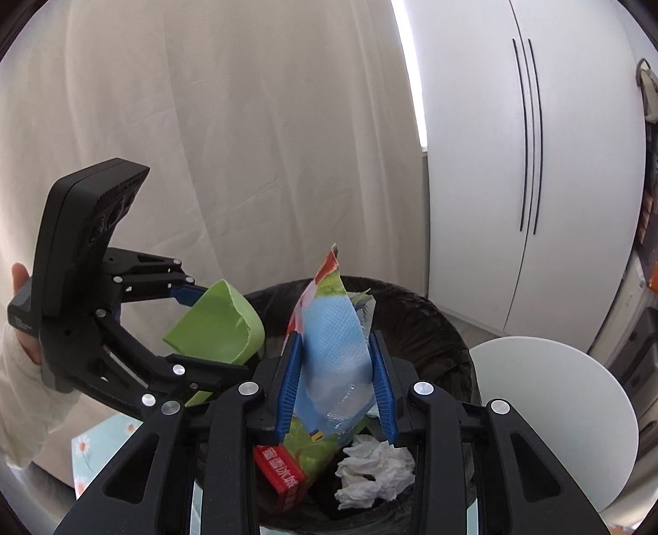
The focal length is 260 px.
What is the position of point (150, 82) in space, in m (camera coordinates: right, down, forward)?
(-0.395, -0.413, 0.371)

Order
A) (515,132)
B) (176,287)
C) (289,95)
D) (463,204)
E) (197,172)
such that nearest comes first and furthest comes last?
(176,287) < (197,172) < (289,95) < (515,132) < (463,204)

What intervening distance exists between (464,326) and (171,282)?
1444 mm

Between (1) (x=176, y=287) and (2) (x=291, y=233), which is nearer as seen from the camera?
(1) (x=176, y=287)

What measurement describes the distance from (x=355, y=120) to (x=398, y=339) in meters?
0.75

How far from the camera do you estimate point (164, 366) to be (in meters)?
0.13

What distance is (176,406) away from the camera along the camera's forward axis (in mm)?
64

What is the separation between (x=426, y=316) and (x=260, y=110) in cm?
62.8

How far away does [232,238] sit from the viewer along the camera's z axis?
25.35 inches

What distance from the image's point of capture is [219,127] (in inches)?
20.71

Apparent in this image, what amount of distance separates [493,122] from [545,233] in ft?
1.59

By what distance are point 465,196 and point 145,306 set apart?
4.055ft

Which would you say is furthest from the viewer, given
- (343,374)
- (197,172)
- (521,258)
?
(521,258)

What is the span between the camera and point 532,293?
3.011ft

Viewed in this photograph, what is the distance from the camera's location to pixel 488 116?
763mm

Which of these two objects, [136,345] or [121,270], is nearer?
[136,345]

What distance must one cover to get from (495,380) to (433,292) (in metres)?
1.19

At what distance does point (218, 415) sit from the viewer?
0.06 m

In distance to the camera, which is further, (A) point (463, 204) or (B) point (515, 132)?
(A) point (463, 204)

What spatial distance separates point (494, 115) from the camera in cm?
73.6

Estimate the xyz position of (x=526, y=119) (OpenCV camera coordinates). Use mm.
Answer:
(719, -548, 639)

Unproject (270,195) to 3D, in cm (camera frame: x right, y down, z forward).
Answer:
(-15.7, -19.3, 67.7)

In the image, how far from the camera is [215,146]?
0.54 m
